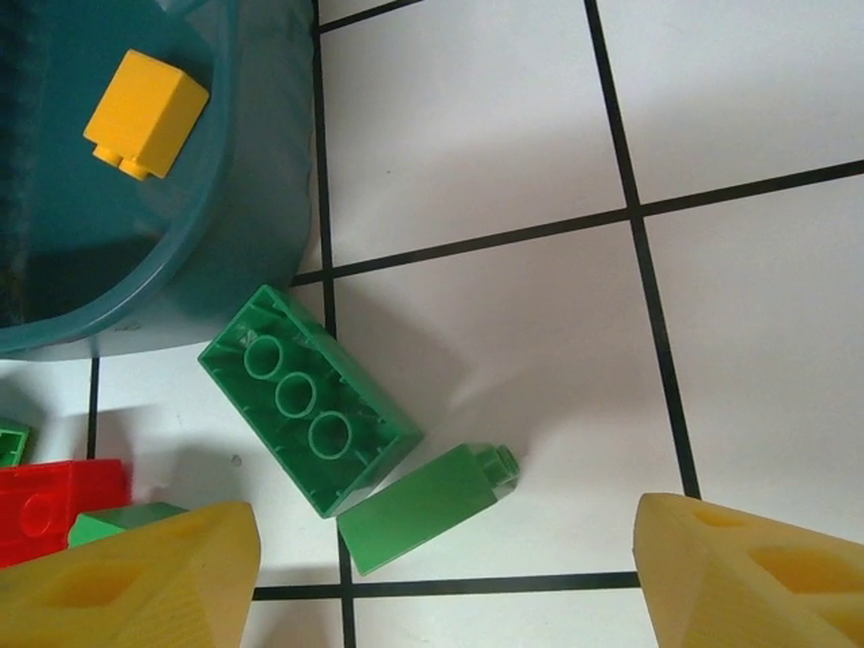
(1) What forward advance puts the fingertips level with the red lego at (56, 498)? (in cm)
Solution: 5.7 centimeters.
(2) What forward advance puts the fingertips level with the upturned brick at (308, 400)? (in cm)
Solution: 6.6 centimeters.
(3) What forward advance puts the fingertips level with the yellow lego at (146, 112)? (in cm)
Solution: 14.3 centimeters.
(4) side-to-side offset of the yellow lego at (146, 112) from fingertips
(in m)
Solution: 0.108 meters to the left.
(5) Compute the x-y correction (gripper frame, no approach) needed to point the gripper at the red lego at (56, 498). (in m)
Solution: 0.121 meters to the left, 0.050 meters down.
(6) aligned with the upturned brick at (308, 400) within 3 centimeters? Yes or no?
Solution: No.
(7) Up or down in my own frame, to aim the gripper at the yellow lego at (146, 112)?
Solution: Up.
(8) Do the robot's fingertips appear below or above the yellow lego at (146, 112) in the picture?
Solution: Below.
